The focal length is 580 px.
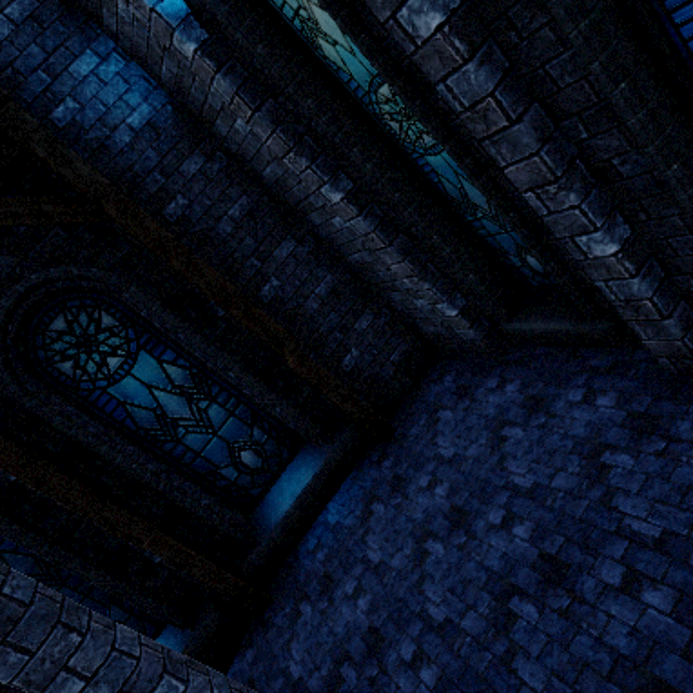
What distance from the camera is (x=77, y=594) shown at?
25.3 ft

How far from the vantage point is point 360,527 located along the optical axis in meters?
7.29

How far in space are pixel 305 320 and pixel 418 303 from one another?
62.7 inches

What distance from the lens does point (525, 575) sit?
4.67m

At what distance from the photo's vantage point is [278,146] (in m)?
6.54

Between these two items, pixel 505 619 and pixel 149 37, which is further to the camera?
pixel 149 37

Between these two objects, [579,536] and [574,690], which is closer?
[574,690]

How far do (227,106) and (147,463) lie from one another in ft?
14.3

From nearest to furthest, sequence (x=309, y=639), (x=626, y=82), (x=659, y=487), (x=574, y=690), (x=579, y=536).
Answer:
(x=626, y=82) → (x=574, y=690) → (x=659, y=487) → (x=579, y=536) → (x=309, y=639)

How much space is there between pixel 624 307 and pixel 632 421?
1.07 metres

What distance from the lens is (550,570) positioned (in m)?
4.50

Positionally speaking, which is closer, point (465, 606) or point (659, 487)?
point (659, 487)

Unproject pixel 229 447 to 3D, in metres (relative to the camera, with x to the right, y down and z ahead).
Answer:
(-1.61, 1.45, 8.32)

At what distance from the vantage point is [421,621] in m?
5.27

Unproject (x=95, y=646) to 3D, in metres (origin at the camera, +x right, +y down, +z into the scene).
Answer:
(-1.68, 2.04, 3.96)

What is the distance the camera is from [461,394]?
7.57 meters

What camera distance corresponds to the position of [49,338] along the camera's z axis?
24.9 feet

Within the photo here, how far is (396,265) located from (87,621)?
4799 millimetres

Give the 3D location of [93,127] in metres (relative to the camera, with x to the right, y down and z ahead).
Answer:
(-2.90, -2.50, 7.35)

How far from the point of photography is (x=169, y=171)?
25.0 feet

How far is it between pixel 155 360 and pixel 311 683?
4469 millimetres

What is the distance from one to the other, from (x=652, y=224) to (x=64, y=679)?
16.7ft

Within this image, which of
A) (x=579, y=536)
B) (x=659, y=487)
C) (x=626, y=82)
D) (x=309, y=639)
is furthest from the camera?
(x=309, y=639)
